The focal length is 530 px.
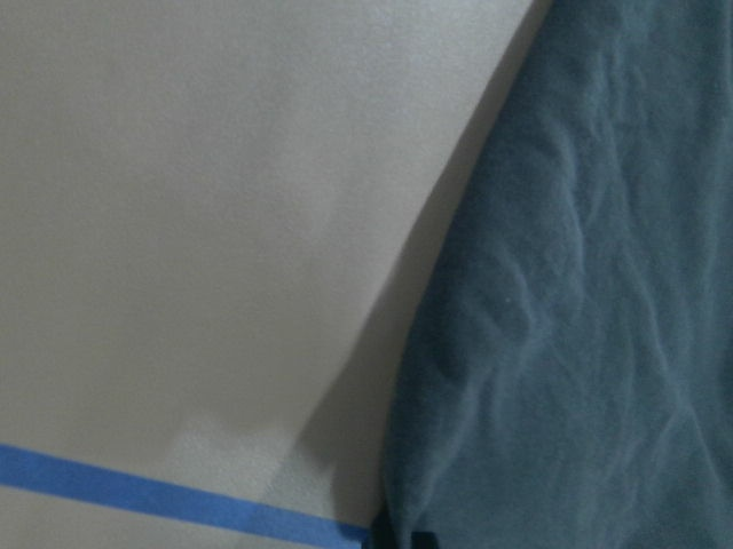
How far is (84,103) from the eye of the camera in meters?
0.11

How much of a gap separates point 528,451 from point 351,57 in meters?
0.14

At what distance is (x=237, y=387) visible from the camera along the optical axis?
5.50 inches

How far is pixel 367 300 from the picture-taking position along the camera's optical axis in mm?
151

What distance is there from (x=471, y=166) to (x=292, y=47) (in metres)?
0.06

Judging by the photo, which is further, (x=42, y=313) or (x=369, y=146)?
(x=369, y=146)

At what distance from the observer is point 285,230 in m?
0.14

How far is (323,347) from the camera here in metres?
0.15

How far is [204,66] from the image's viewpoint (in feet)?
0.39

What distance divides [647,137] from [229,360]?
0.547 ft

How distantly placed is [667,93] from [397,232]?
124 millimetres

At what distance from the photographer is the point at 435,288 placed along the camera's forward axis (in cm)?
15.8

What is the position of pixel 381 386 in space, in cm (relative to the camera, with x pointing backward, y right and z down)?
(-16.0, 0.4, 3.3)

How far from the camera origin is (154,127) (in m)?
0.12

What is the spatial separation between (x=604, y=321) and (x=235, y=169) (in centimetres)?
14.4

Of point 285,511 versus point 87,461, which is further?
point 285,511

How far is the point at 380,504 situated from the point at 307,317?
2.74 inches

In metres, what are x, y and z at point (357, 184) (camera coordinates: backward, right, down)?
(-0.142, -0.002, -0.025)

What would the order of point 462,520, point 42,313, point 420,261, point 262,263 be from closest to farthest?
point 42,313 → point 262,263 → point 420,261 → point 462,520

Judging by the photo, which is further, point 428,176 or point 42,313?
point 428,176

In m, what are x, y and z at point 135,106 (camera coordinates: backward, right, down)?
(-0.113, -0.049, -0.036)

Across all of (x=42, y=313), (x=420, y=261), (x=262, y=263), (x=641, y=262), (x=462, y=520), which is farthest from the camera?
(x=641, y=262)

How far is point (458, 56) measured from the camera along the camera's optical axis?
148 mm
